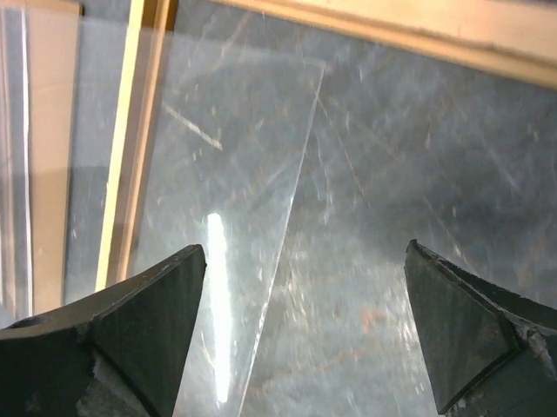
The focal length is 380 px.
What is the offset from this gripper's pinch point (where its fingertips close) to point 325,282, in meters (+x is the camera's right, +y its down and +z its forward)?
(0.015, 0.022, 0.047)

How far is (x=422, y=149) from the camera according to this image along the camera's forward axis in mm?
155

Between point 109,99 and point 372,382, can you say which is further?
point 109,99

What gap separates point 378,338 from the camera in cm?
17.9

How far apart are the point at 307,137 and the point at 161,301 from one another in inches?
4.61

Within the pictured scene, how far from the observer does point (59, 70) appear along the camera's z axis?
1.214 ft

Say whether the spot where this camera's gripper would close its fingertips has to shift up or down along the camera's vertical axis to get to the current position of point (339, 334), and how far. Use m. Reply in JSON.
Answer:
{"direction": "down", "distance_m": 0.048}

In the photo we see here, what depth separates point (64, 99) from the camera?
1.212ft

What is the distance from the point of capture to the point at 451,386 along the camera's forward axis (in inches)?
3.84

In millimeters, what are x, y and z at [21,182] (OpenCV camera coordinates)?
(-305, -31, 470)

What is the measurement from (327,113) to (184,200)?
12.9 centimetres

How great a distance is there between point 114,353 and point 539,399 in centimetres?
8.2

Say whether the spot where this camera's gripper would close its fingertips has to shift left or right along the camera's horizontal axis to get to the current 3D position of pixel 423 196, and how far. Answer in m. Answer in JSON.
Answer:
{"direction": "right", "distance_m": 0.052}

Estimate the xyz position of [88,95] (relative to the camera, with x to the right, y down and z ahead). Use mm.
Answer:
(-166, -99, 343)

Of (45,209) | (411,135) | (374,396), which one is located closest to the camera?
(411,135)

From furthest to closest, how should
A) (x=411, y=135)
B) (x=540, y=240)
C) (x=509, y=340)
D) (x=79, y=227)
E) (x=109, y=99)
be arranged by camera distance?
(x=79, y=227)
(x=109, y=99)
(x=411, y=135)
(x=540, y=240)
(x=509, y=340)

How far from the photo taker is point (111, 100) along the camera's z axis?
0.319 metres

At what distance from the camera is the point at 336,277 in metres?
0.191

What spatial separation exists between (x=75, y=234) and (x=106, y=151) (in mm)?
113

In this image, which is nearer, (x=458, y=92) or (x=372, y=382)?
(x=458, y=92)

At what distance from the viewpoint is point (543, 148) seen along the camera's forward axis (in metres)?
0.126

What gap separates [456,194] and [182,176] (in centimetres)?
18.3

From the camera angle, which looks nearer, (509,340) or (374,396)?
(509,340)

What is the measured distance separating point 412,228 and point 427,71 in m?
0.067

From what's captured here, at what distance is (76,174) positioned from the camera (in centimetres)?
37.8

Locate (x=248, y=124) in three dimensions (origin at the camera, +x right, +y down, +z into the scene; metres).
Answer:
(-0.017, -0.049, 0.220)

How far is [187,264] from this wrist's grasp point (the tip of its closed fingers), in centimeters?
4.5
